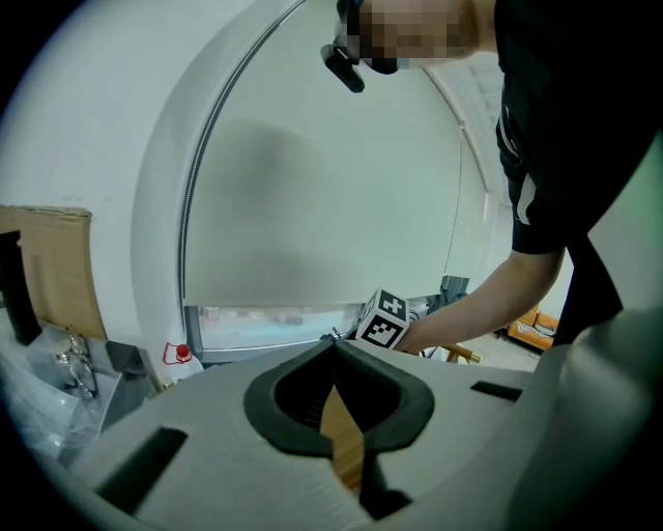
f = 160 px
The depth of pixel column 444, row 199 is 1.039m.
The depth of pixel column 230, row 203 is 0.373m.
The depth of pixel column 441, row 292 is 1.476m.
